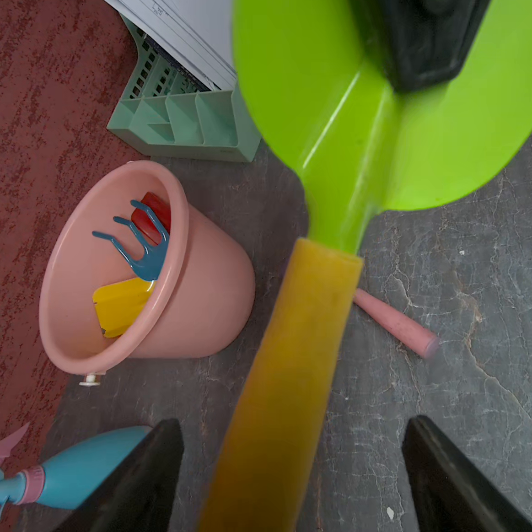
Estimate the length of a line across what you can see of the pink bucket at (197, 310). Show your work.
True span ≈ 20.8 cm
Opposite edges: (124, 165), (155, 357)
Span in pixels = √((155 - 124)² + (357 - 165)²) = 194 px
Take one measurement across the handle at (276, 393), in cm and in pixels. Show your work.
True span ≈ 1.9 cm
Opposite edges: (245, 384), (326, 408)
Span in pixels = √((326 - 245)² + (408 - 384)²) = 84 px
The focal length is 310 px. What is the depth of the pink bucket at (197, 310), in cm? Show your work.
Distance = focal length × true span / span in pixels = 310 × 20.8 / 194 = 33.2 cm
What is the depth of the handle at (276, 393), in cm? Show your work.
Distance = focal length × true span / span in pixels = 310 × 1.9 / 84 = 7.0 cm
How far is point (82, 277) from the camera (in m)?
0.390
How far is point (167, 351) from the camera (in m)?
0.339
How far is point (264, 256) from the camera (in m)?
0.459
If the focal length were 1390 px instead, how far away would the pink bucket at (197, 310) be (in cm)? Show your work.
Distance = focal length × true span / span in pixels = 1390 × 20.8 / 194 = 149.0 cm
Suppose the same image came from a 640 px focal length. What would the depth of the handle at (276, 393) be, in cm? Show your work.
Distance = focal length × true span / span in pixels = 640 × 1.9 / 84 = 14.5 cm
